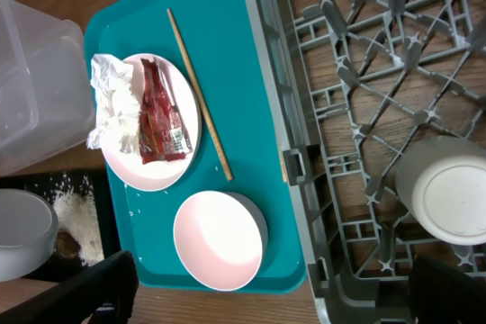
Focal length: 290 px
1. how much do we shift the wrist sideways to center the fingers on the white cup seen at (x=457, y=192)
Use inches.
Close to 4.3 in right.
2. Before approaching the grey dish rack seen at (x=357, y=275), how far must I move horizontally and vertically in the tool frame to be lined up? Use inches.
It's 3.5 in right and 6.5 in down.
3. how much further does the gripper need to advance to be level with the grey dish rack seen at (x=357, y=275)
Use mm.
It's 157 mm.
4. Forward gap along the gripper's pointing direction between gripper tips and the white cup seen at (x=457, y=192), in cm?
Approx. 7.9 cm.
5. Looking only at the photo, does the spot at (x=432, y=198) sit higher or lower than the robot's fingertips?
The spot at (x=432, y=198) is higher in the photo.
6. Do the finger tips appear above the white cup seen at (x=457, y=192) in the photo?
No.
